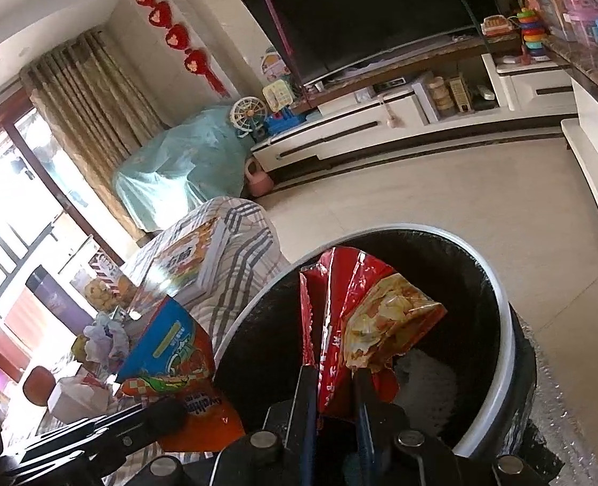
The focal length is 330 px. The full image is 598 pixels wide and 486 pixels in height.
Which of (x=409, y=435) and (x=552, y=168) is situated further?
(x=552, y=168)

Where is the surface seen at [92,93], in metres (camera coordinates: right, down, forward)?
(-1.782, -1.345, 2.201)

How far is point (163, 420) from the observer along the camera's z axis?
0.14 metres

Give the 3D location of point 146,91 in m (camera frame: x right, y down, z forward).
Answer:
(-1.435, -1.454, 2.615)

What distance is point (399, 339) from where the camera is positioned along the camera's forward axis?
12.0 centimetres

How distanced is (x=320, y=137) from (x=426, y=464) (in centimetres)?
184.2

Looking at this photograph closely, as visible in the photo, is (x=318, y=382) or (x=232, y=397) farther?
(x=232, y=397)

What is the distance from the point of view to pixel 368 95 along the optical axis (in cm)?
153.4

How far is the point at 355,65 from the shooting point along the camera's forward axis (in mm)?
1579

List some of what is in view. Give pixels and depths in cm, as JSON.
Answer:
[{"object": "red wrapper", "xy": [333, 320], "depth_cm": 11.9}]

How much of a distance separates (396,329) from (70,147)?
111.25 inches

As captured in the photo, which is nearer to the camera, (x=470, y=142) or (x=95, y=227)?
(x=470, y=142)

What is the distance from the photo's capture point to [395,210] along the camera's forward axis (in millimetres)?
1251

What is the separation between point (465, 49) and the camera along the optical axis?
1.10m

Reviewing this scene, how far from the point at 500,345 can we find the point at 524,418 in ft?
0.11

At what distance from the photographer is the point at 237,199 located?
0.77 meters

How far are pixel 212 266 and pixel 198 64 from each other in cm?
219.1

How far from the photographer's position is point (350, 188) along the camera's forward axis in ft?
5.27
